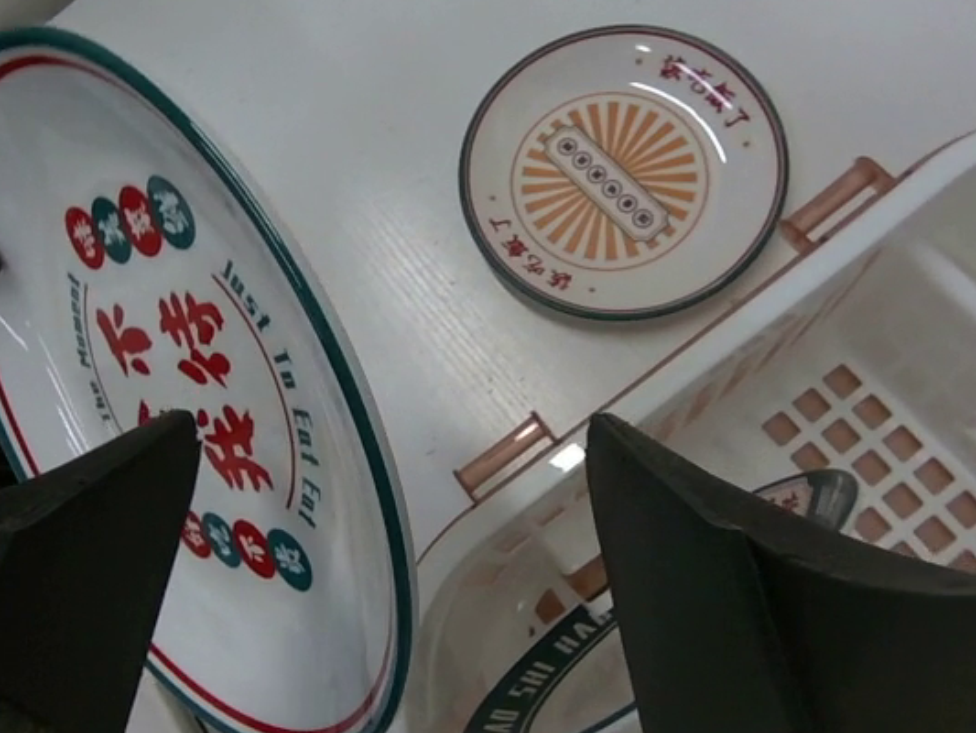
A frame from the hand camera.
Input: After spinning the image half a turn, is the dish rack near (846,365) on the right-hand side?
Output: No.
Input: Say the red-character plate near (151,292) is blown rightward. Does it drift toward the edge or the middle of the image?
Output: The middle.
